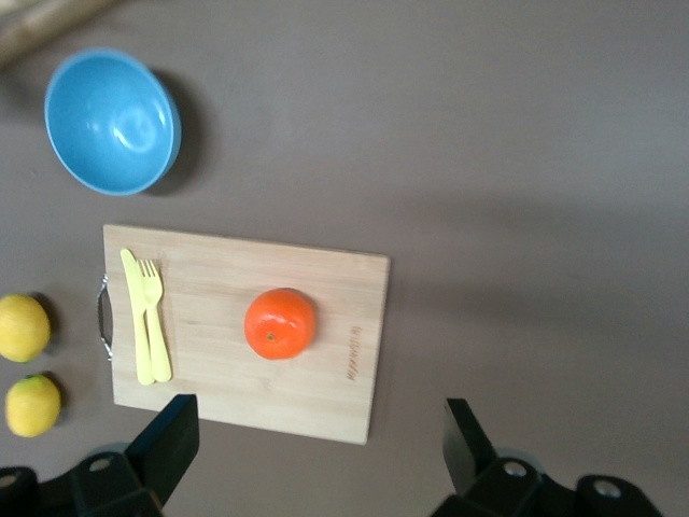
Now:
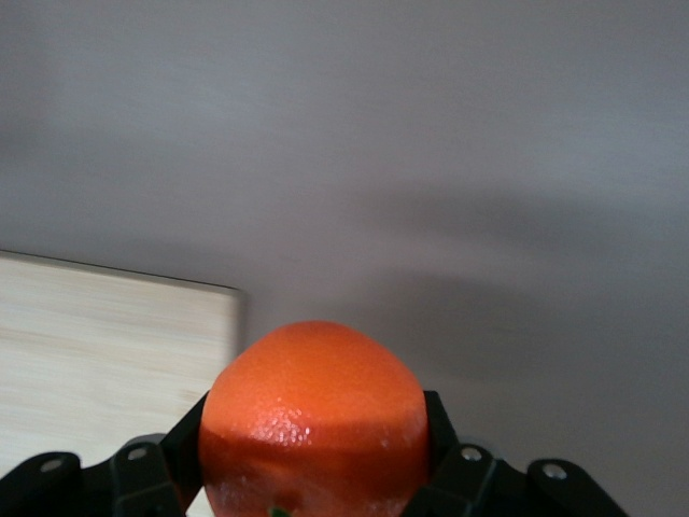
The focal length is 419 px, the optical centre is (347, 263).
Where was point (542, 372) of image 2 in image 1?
[601, 306]
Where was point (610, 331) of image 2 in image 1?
[651, 274]
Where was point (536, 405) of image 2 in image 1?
[598, 330]
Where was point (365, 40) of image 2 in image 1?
[478, 88]
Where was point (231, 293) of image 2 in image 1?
[387, 257]
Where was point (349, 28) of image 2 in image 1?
[467, 81]
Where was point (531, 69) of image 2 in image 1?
[589, 100]
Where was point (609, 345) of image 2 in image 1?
[650, 285]
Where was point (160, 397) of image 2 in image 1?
[335, 332]
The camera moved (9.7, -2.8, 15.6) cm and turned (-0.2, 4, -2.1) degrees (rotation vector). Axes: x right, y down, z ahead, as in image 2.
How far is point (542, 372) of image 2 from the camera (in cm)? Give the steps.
Match in image 1: (601, 306)
Lens distortion: small
Without the rotation = (601, 306) rotated by (0.2, -4, 2.1) degrees = (561, 311)
Disparity in y = 311 - 372 = -61 px
Pixels from centre = 311 - 263 = 48 px
Depth = (focal length × move down - pixels from centre × move ahead) / disparity = (419 × (-2.8) - 48 × 15.6) / (-61) = (-1173.2 - 748.8) / (-61) = -1922 / (-61) = 31.5 cm
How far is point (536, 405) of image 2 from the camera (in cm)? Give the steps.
Match in image 1: (598, 330)
Lens distortion: small
Without the rotation = (598, 330) rotated by (0.2, -4, 2.1) degrees = (557, 334)
Disparity in y = 334 - 405 = -71 px
Pixels from centre = 334 - 263 = 71 px
Depth = (focal length × move down - pixels from centre × move ahead) / disparity = (419 × (-2.8) - 71 × 15.6) / (-71) = (-1173.2 - 1107.6) / (-71) = -2280.8 / (-71) = 32.1 cm
